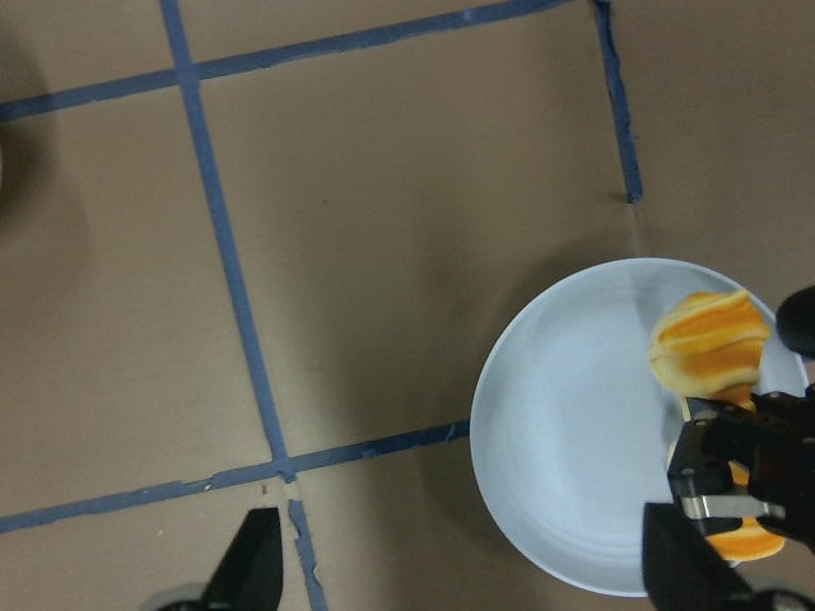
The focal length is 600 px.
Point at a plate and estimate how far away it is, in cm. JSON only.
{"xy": [576, 423], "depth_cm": 37.4}
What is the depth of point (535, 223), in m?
0.362
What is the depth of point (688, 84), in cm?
35.6
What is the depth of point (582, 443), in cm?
37.6
